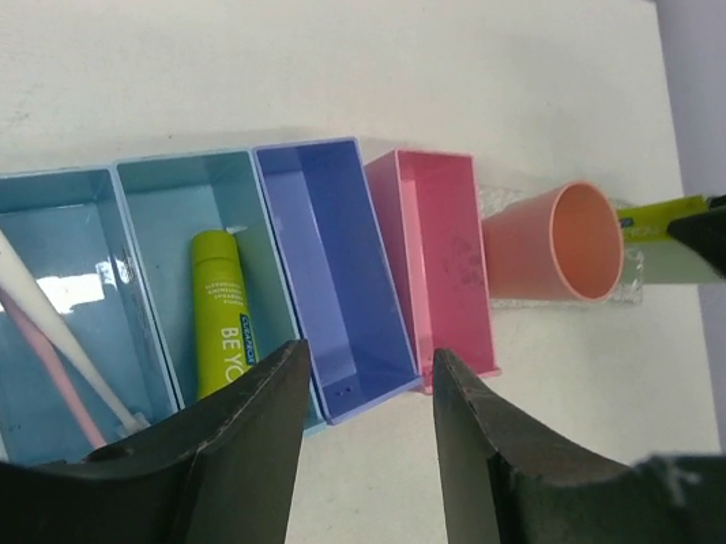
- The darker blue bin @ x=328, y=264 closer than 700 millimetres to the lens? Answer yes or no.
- Yes
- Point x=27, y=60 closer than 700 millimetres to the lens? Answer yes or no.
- Yes
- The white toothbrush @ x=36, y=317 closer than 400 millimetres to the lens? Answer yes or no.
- Yes
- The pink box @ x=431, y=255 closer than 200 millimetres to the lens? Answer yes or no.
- No
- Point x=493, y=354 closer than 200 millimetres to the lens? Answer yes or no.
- No
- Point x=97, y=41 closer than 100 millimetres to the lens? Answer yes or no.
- No
